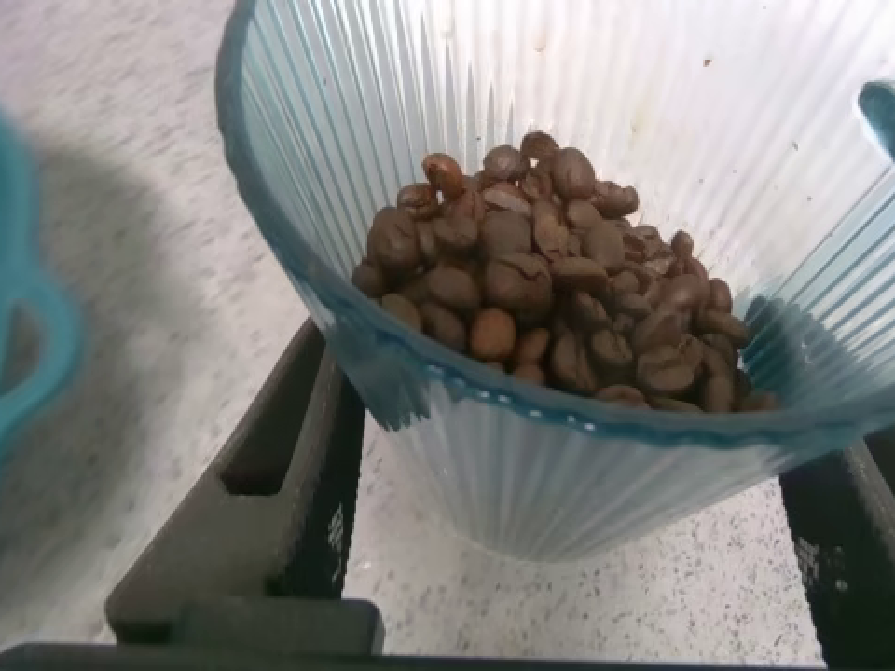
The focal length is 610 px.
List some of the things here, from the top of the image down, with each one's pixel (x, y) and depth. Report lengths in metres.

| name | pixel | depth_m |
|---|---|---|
| brown coffee bean | [504, 232] | 0.110 |
| brown coffee bean | [392, 237] | 0.108 |
| brown coffee bean | [603, 243] | 0.115 |
| brown coffee bean | [567, 273] | 0.109 |
| brown coffee bean | [452, 287] | 0.106 |
| brown coffee bean | [440, 323] | 0.104 |
| brown coffee bean | [493, 332] | 0.105 |
| brown coffee bean | [532, 345] | 0.108 |
| brown coffee bean | [571, 368] | 0.106 |
| brown coffee bean | [660, 369] | 0.109 |

